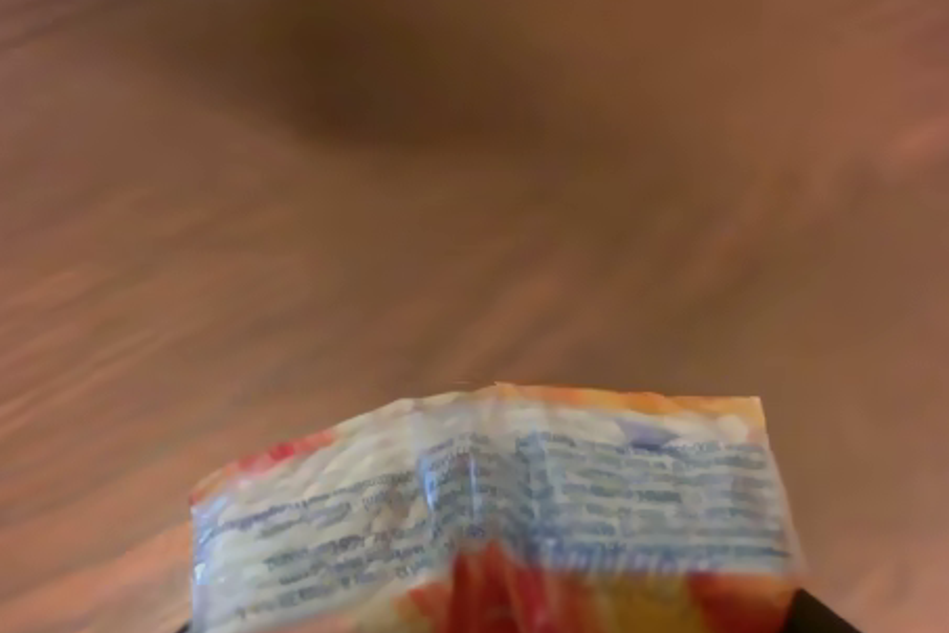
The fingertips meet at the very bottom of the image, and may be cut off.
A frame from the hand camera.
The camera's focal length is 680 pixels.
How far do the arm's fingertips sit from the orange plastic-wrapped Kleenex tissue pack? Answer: 0.03 metres.
